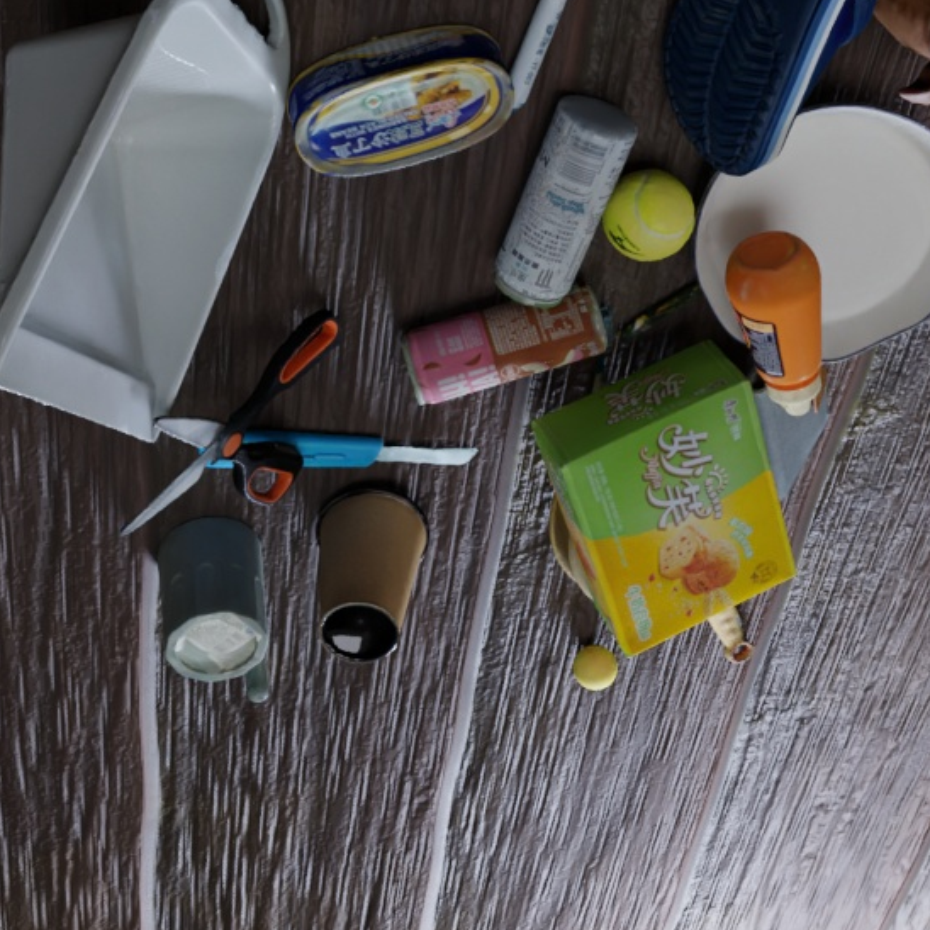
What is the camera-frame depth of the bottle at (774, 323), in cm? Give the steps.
Edge pixels: (785, 231), (787, 413)
True size parallel to the image plane: about 13.1 cm
Size in the image = sqrt((787 - 785)^2 + (413 - 231)^2) = 182 px
Focal length: about 1560 px
Depth = focal length * true size / size in the image = 1560 * 13.1 / 182 = 112.3 cm
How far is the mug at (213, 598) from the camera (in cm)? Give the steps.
Edge pixels: (210, 516), (215, 682)
True size parallel to the image plane: about 13.2 cm
Size in the image = sqrt((215 - 210)^2 + (682 - 516)^2) = 166 px
Depth = focal length * true size / size in the image = 1560 * 13.2 / 166 = 124.0 cm
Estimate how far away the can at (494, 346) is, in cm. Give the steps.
Edge pixels: (408, 374), (603, 313)
True size parallel to the image plane: about 15.1 cm
Size in the image = sqrt((603 - 408)^2 + (374 - 313)^2) = 204 px
Depth = focal length * true size / size in the image = 1560 * 15.1 / 204 = 115.5 cm
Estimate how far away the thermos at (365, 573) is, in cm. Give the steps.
Edge pixels: (385, 487), (340, 656)
True size parallel to the image plane: about 13.7 cm
Size in the image = sqrt((385 - 340)^2 + (656 - 487)^2) = 175 px
Depth = focal length * true size / size in the image = 1560 * 13.7 / 175 = 122.1 cm
